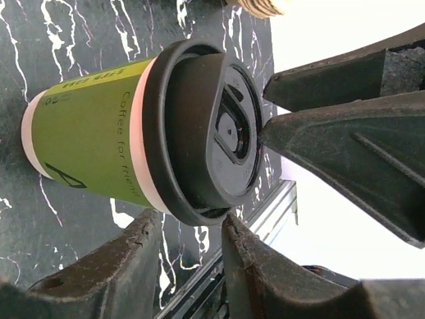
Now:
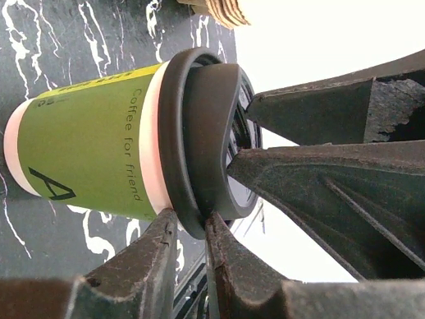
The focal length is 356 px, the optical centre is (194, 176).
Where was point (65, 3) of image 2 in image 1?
out of view
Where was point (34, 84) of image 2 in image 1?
[68, 71]
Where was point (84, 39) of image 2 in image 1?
[115, 30]
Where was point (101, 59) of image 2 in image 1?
[131, 49]
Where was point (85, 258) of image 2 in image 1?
[111, 231]
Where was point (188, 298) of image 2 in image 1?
[212, 279]
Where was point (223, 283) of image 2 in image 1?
on the gripper
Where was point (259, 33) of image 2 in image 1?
[296, 22]
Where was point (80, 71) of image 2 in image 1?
[111, 60]
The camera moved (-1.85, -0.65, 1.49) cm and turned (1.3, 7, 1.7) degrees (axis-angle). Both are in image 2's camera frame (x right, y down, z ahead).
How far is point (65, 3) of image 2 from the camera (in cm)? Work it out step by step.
In image 1: out of view, so can't triangulate
Depth by eye ≈ 22.8 cm
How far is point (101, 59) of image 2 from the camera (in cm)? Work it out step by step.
In image 1: (131, 49)
Lens distortion: small
With the camera's turn undone = (131, 49) rotated by (-1.3, -7, -1.7) degrees = (82, 57)
Parallax in x = 82 - 101 = -19 px
Pixels from centre = 82 - 194 = -112 px
Depth = (focal length × move right - pixels from centre × move ahead) / parallax = (356 × (-1.85) - (-112) × 1.49) / (-19) = (-658.6 - (-166.88)) / (-19) = -491.72 / (-19) = 25.9 cm
